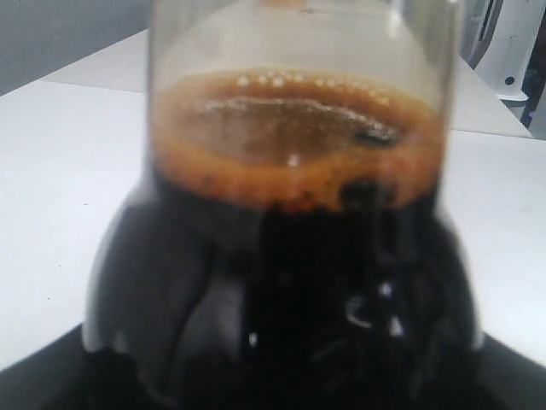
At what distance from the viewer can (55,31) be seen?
1.135 m

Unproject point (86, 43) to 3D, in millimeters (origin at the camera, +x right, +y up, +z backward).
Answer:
(-548, 423, -1256)

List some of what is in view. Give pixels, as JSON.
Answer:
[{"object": "liquid", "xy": [294, 145]}]

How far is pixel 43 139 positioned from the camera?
0.489 metres

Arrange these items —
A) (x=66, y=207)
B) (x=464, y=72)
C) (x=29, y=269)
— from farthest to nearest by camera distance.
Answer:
(x=464, y=72), (x=66, y=207), (x=29, y=269)

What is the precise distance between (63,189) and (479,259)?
1.196ft

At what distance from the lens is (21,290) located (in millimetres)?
282

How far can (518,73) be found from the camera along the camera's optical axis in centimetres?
185.1

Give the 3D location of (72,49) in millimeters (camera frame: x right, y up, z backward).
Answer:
(-566, 390, -1208)

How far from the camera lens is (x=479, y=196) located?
41.1 centimetres

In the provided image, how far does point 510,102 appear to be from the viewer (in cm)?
191.8

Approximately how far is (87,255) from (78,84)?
1.514ft

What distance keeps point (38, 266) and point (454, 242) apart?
318mm

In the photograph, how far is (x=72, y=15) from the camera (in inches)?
46.51

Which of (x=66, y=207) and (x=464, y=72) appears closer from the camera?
(x=66, y=207)

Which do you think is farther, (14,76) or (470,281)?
(14,76)

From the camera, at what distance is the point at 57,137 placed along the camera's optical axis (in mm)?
497

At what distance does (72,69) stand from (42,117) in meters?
0.248
